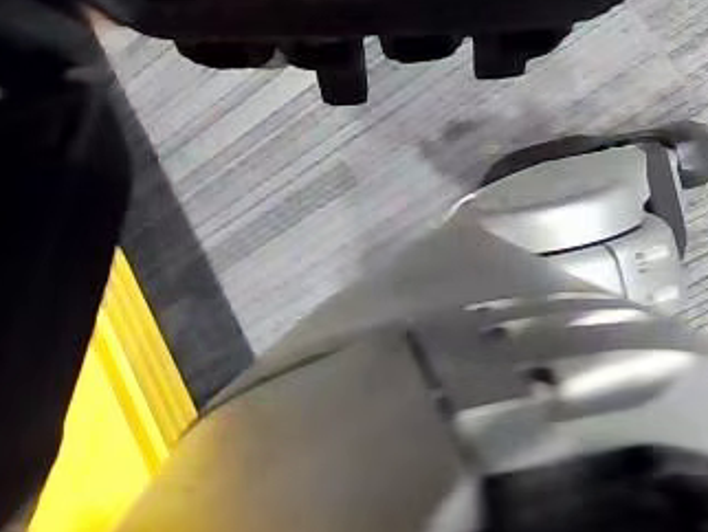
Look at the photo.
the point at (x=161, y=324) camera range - 77.7 cm.
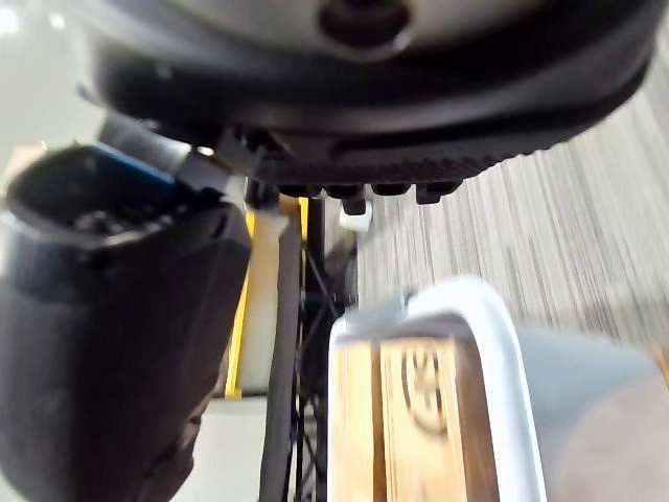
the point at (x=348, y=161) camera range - 6.8 cm.
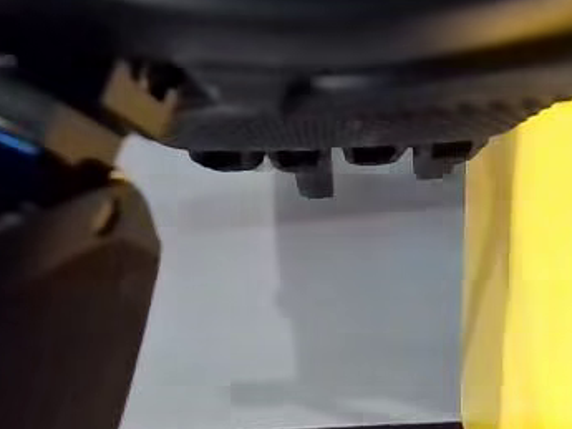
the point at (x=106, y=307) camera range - 7.5 cm.
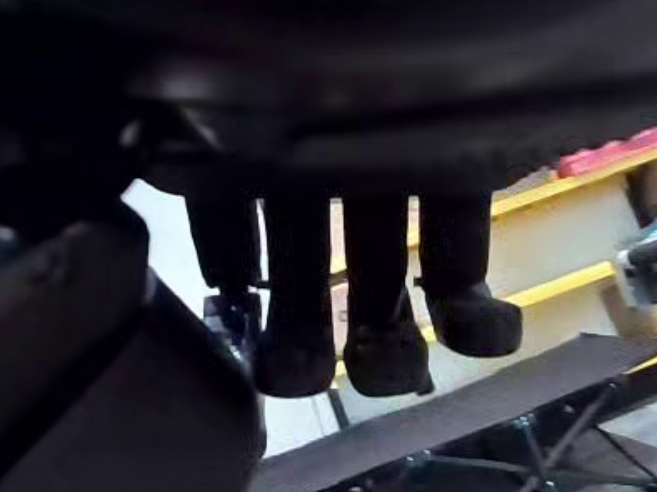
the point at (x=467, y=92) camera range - 5.8 cm.
